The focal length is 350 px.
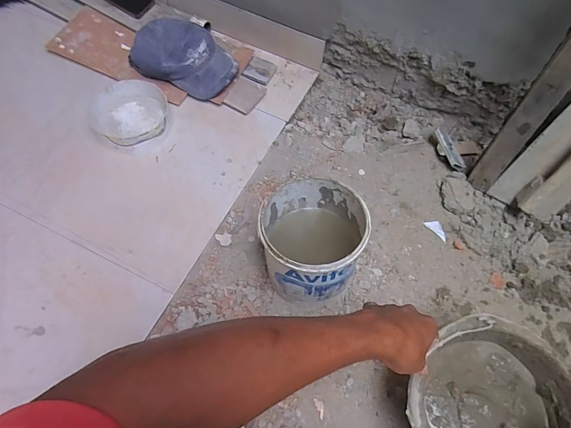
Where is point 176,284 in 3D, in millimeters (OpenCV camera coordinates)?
(-214, 140, 703)

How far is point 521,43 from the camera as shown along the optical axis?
0.676m

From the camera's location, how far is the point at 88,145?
804 millimetres

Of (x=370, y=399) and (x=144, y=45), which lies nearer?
(x=370, y=399)

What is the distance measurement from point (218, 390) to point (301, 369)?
70 mm

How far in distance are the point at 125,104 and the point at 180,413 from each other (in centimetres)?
80.8

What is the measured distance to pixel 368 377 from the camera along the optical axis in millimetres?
614

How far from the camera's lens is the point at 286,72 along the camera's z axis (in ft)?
3.068

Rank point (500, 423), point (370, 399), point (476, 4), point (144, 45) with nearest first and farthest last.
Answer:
point (500, 423), point (370, 399), point (476, 4), point (144, 45)

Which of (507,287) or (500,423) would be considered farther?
(507,287)

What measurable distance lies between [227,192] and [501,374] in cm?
60.4

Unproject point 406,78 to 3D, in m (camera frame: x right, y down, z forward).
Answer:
(0.303, -0.337, 0.863)

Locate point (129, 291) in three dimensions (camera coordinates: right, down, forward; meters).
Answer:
(-0.301, 0.150, 0.692)

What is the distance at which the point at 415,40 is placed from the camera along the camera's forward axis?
77.0cm

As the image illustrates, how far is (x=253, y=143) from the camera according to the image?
33.21 inches

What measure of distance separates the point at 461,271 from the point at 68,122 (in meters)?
0.926

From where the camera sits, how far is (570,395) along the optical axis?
0.489 meters

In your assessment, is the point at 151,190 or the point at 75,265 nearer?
the point at 75,265

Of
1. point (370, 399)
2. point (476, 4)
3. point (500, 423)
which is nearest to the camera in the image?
point (500, 423)

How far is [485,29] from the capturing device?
2.281 ft

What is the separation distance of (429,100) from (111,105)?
77.3cm

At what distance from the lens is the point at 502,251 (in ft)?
2.477

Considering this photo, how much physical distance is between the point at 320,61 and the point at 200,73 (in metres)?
0.310
